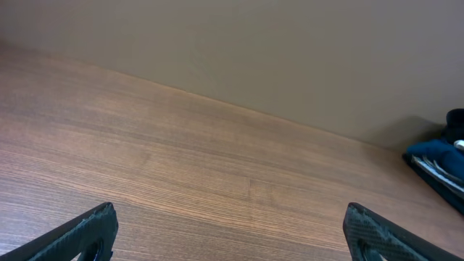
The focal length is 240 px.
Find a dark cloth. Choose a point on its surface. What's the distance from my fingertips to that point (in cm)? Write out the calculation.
Where the fingertips would meet: pixel (230, 214), depth ~ 9.5 cm
Dark cloth: pixel (440, 151), depth ~ 53.8 cm
Forward = object depth - fingertip depth = 53.8 - 9.5 = 44.3 cm
Right of the fingertips ~ 48.1 cm
Down from the fingertips ~ 1.4 cm
Distance = sqrt(forward**2 + right**2 + down**2) = sqrt(44.3**2 + 48.1**2 + 1.4**2) = 65.4 cm
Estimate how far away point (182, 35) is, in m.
0.536
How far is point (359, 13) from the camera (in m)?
0.495
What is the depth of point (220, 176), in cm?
37.0
